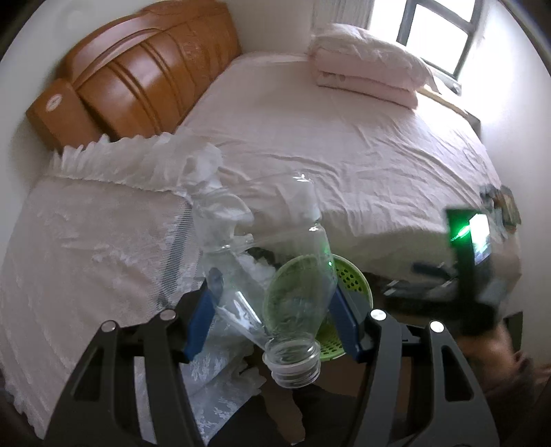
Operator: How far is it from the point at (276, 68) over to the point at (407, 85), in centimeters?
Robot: 78.6 centimeters
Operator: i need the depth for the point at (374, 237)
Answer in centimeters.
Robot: 56.5 centimeters
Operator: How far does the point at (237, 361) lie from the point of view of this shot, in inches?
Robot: 23.3 inches
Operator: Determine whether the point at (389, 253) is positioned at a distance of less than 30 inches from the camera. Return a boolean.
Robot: true
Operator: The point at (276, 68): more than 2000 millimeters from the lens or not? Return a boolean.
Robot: false
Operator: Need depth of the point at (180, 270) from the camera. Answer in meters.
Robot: 0.237 meters
